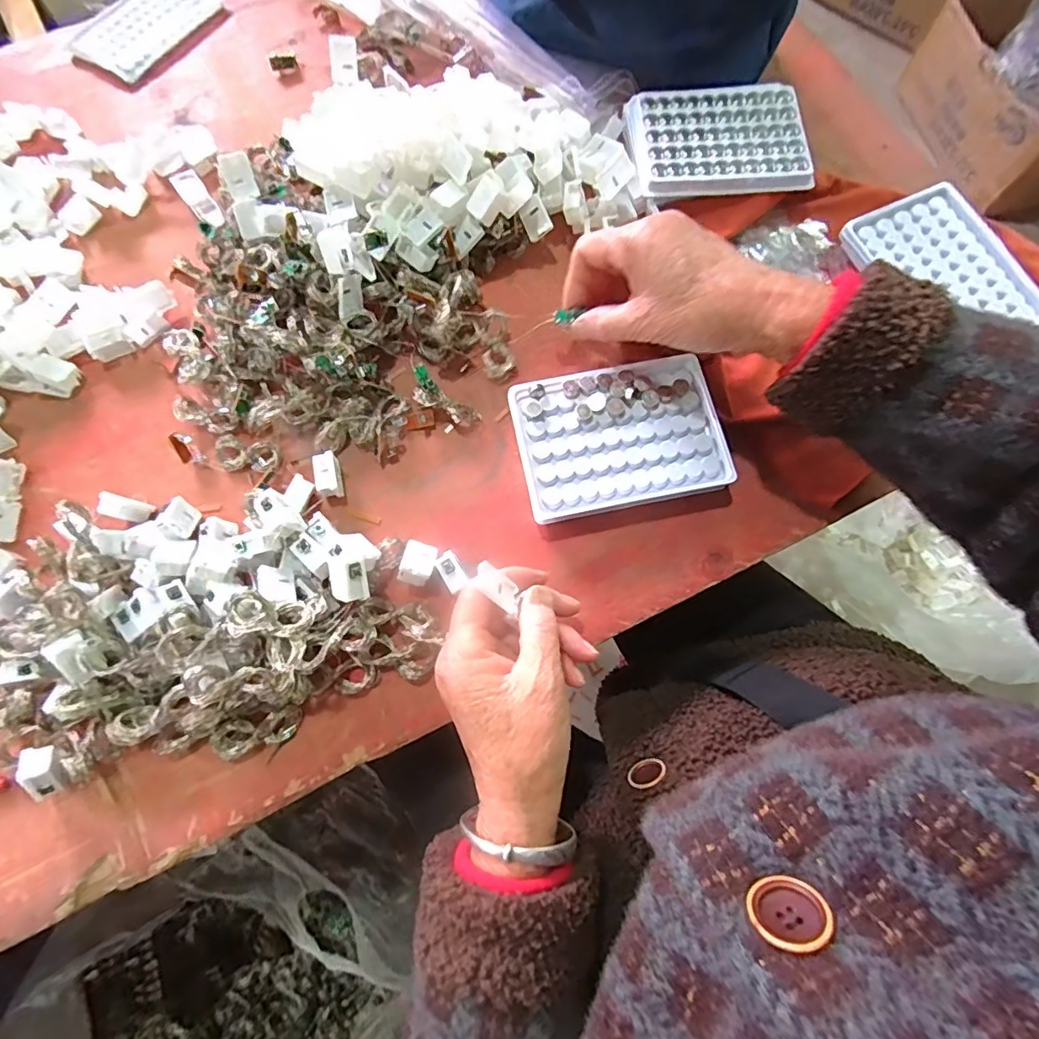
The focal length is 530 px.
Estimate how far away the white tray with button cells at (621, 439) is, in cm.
35.4
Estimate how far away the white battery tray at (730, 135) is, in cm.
39.8
